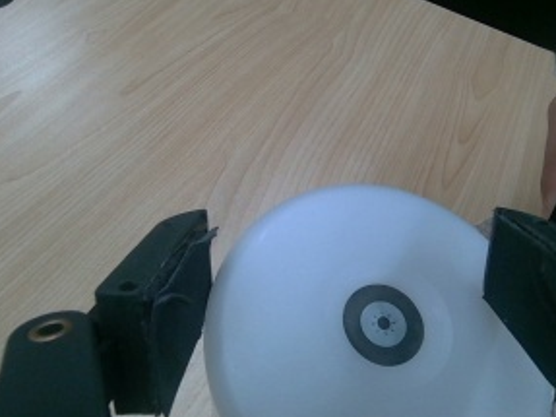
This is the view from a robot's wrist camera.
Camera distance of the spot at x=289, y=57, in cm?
Looks like 34.0cm.
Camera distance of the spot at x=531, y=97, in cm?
Looks like 35.1cm.
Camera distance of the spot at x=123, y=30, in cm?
Looks like 33.5cm.
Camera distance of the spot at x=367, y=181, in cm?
Looks like 27.6cm.
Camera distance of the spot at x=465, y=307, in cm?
Looks like 8.7cm.
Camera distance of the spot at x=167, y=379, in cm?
Looks like 7.5cm.
